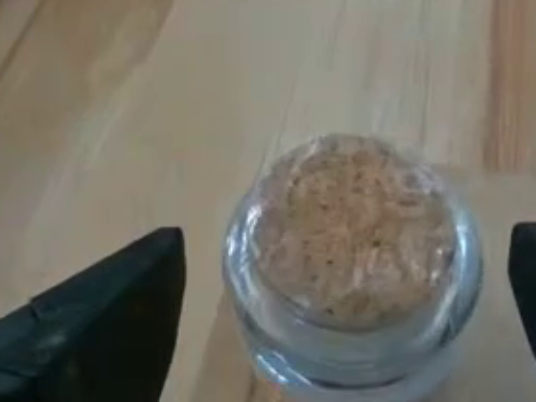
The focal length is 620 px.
To grasp the cork-coloured lid at (350, 235), the gripper must open about 0.029 m.
From where the picture was taken, the cork-coloured lid at (350, 235) is about 0.085 m away.
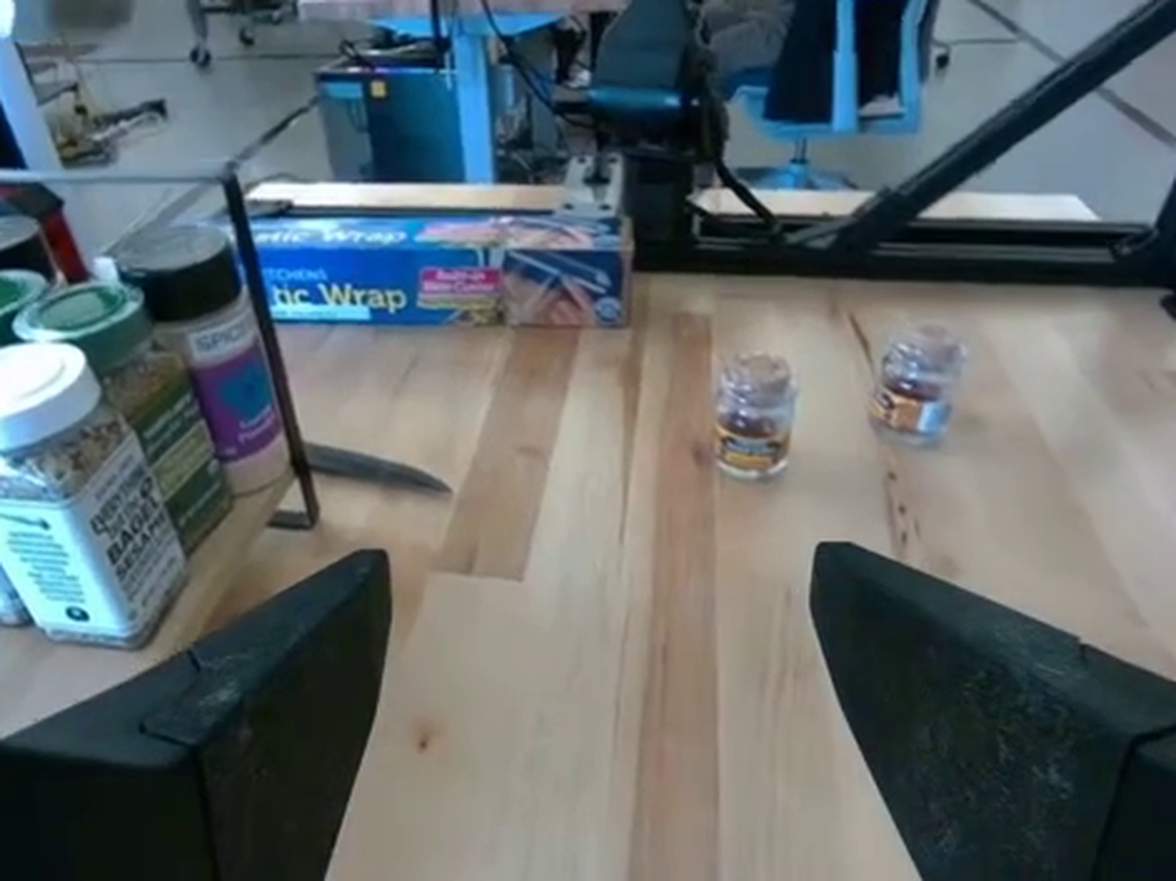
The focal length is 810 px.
To grasp the dark lid at (176, 260), the gripper must open about 0.037 m.
From where the picture was taken, the dark lid at (176, 260) is about 0.304 m away.
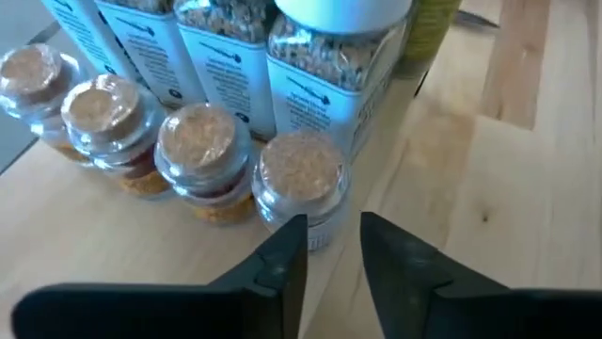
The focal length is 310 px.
From where the picture was taken, the cork-topped jar at (203, 156) is about 0.112 m away.
